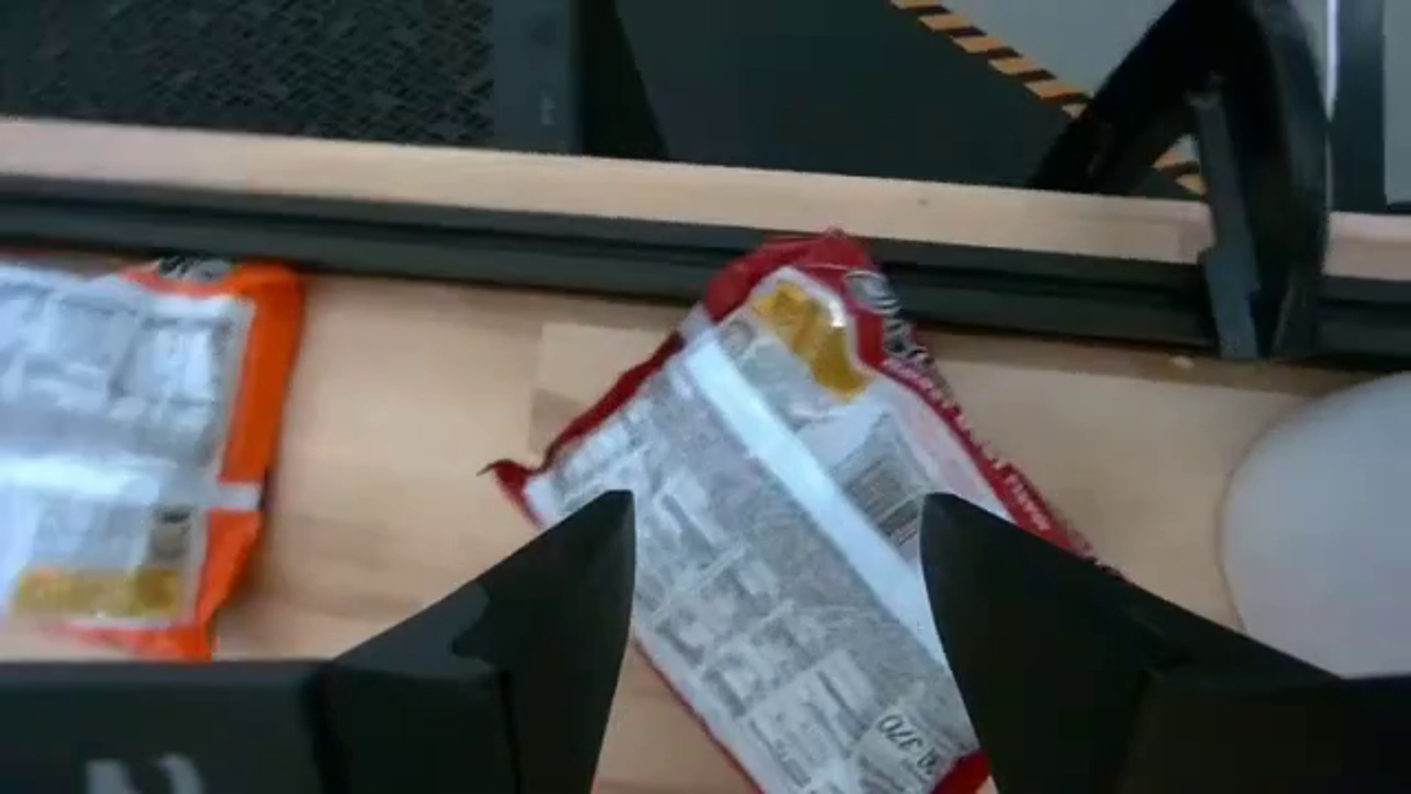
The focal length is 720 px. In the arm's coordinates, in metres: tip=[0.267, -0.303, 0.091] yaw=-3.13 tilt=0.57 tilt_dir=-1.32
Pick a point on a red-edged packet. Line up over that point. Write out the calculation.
Red-edged packet: pixel (770, 550)
Where the gripper would land: (797, 529)
Gap right in the picture: about -0.006 m
Gap up in the picture: about -0.005 m
Picture right, in the arm's axes = (cos(yaw), sin(yaw)) = (cos(-3.13), sin(-3.13)) = (-1.000, -0.012)
Picture up, in the arm's axes = (-sin(yaw), cos(yaw)) = (0.012, -1.000)
Move = gap right * picture right + gap up * picture up = -0.006 * (-1.000, -0.012) + (-0.005) * (0.012, -1.000) = (0.006, 0.005) m
Goal = tip + move = (0.267, -0.303) + (0.006, 0.005) = (0.273, -0.298) m
Length of the move = sqrt(0.006^2 + 0.005^2) = 0.008 m
Lined up before moving (within 0.02 m)? 0.008 < 0.02, so yes
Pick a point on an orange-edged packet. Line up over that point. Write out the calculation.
Orange-edged packet: pixel (122, 451)
Where the gripper would land: (797, 529)
Gap right in the picture: about -0.183 m
Gap up in the picture: about 0.020 m
Picture right, in the arm's axes = (cos(yaw), sin(yaw)) = (cos(-3.13), sin(-3.13)) = (-1.000, -0.012)
Picture up, in the arm's axes = (-sin(yaw), cos(yaw)) = (0.012, -1.000)
Move = gap right * picture right + gap up * picture up = -0.183 * (-1.000, -0.012) + 0.020 * (0.012, -1.000) = (0.183, -0.018) m
Goal = tip + move = (0.267, -0.303) + (0.183, -0.018) = (0.450, -0.321) m
Length of the move = sqrt(0.183^2 + (-0.018)^2) = 0.184 m
Lined up before moving (within 0.02 m)? 0.184 >= 0.02, so no
